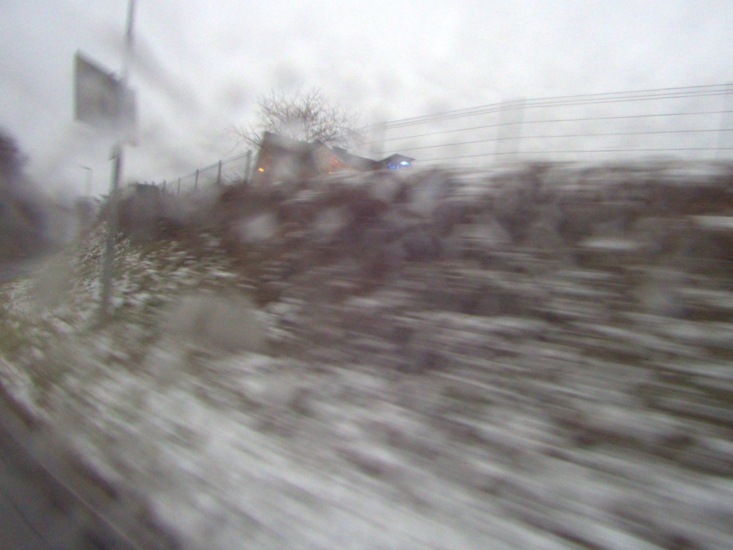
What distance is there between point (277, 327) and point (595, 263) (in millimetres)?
3070

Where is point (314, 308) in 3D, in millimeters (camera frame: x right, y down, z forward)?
(-535, 335, 4744)

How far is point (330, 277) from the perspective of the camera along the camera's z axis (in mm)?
5003

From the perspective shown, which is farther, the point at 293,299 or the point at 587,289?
the point at 293,299

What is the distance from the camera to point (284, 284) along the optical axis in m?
5.31

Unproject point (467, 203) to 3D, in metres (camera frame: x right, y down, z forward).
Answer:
(1.09, -0.74, 4.85)

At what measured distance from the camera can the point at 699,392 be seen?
267 centimetres

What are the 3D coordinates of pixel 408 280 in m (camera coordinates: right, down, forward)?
(0.42, 0.06, 4.47)

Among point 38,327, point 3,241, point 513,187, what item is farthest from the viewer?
point 3,241

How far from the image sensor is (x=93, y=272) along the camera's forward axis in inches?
398

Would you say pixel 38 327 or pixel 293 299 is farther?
pixel 38 327

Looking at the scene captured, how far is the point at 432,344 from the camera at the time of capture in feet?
12.0

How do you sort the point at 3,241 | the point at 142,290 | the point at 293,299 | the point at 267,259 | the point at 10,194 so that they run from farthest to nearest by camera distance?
the point at 3,241
the point at 10,194
the point at 142,290
the point at 267,259
the point at 293,299

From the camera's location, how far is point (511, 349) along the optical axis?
11.0 feet

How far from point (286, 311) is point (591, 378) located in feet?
10.00

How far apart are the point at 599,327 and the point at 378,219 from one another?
2717mm

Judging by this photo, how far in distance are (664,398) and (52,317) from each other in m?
8.10

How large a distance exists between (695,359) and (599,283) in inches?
33.7

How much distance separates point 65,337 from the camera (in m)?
5.93

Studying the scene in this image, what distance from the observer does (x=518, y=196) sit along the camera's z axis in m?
4.54

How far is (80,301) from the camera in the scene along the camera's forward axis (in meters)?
7.86

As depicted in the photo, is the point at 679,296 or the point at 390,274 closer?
the point at 679,296

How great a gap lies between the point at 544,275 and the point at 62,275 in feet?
43.5
